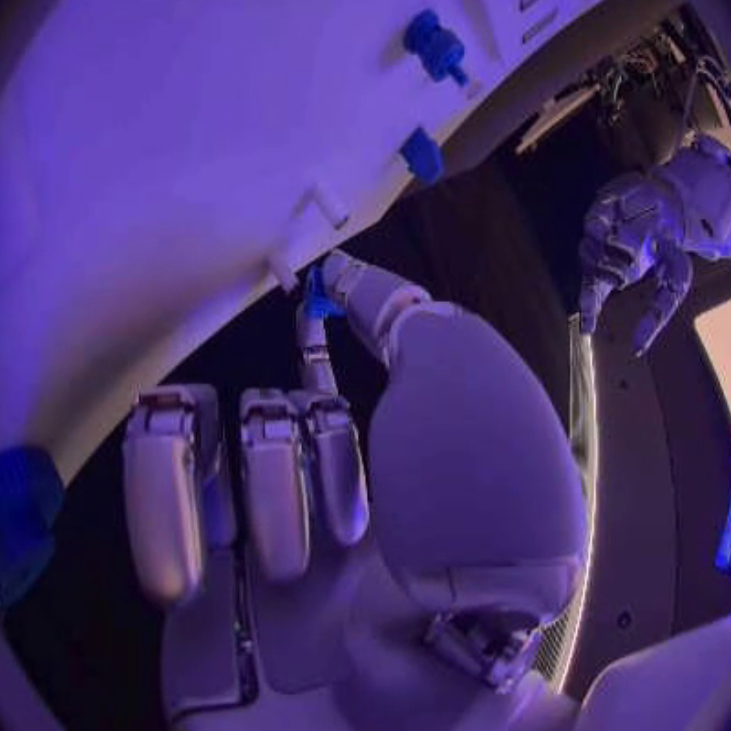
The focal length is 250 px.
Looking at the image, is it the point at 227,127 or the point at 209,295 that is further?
the point at 209,295

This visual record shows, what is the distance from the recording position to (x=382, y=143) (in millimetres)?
111

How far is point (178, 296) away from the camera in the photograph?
0.08 meters

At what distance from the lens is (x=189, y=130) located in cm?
3.6

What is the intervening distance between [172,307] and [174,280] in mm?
15

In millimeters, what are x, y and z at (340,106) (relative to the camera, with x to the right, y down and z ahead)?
(-9, -71, 67)

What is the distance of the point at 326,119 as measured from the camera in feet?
0.22

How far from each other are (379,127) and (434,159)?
48mm

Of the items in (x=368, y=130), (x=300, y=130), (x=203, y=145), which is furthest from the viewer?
(x=368, y=130)

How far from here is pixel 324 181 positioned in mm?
104

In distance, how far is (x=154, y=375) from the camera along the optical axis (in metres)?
0.10

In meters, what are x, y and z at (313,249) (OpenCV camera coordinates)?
(-0.038, -0.067, 0.169)

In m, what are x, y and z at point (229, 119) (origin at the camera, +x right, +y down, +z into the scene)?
(-0.032, -0.046, 0.042)

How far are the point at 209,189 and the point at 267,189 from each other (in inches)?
1.05

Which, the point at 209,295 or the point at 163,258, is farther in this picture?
the point at 209,295

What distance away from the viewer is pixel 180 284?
7.5 cm

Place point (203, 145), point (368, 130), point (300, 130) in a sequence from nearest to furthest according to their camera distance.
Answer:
point (203, 145)
point (300, 130)
point (368, 130)

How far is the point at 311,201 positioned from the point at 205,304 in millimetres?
66

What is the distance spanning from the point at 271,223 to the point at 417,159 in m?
0.09

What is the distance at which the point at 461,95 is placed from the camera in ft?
0.37

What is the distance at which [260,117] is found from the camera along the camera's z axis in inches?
1.92

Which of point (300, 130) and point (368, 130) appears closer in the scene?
point (300, 130)

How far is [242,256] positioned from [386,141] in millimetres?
89
